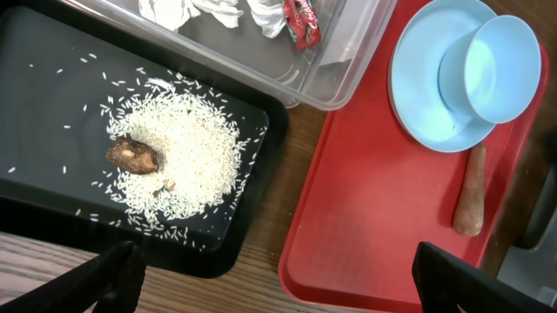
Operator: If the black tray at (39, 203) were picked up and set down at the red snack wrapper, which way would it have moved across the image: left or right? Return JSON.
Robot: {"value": "right"}
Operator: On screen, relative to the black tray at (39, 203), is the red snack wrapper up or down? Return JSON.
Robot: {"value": "up"}
